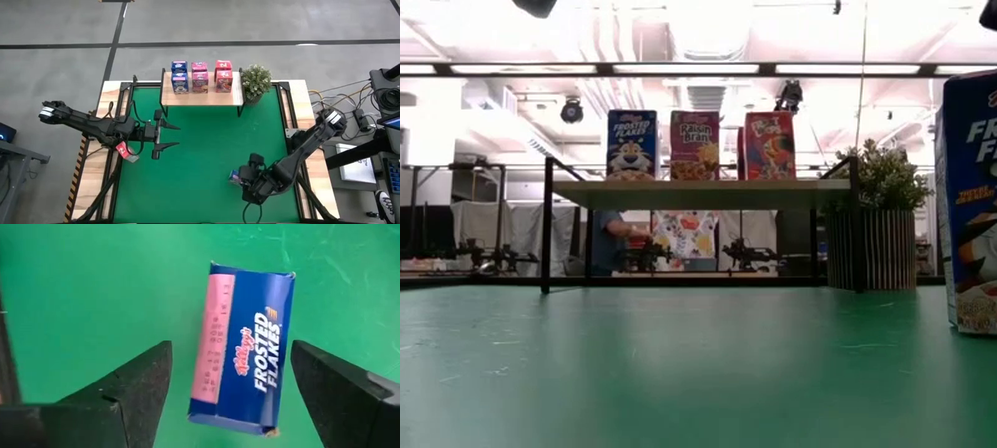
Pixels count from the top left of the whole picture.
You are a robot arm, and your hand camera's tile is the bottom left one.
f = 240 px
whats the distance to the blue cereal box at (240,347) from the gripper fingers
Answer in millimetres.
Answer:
roughly 7 mm
